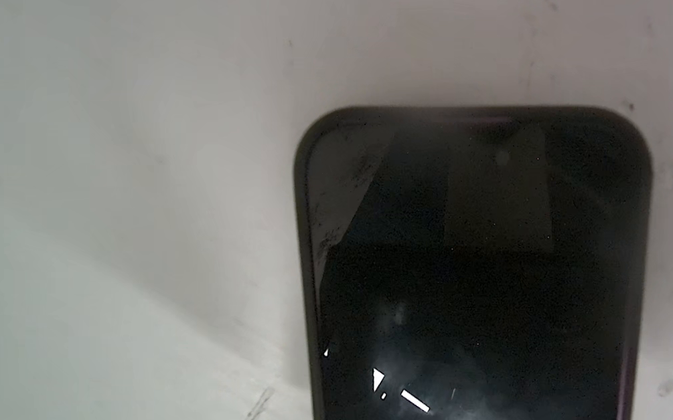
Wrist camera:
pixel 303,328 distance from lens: 11.9 cm.
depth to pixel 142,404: 13.3 cm.
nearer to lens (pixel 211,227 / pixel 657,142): Pixel 657,142.
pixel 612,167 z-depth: 8.5 cm.
